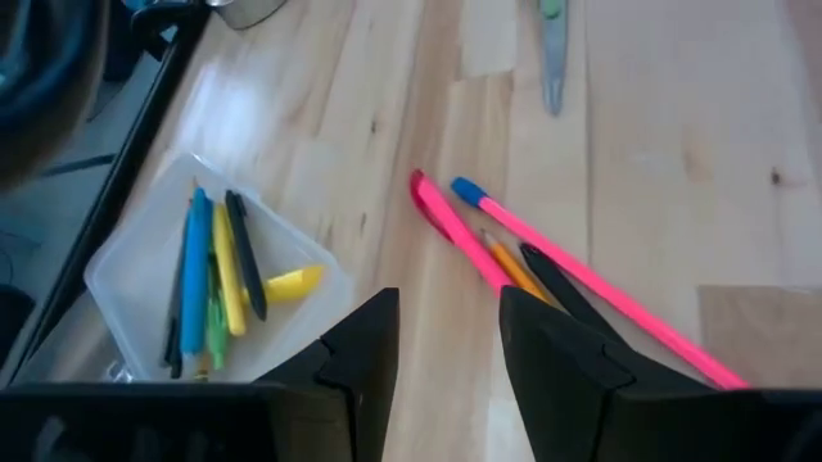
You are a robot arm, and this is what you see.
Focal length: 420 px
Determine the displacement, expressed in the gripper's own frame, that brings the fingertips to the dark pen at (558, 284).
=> Right: 58 millimetres, down: 34 millimetres, forward: 81 millimetres.
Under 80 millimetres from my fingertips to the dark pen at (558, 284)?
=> No.
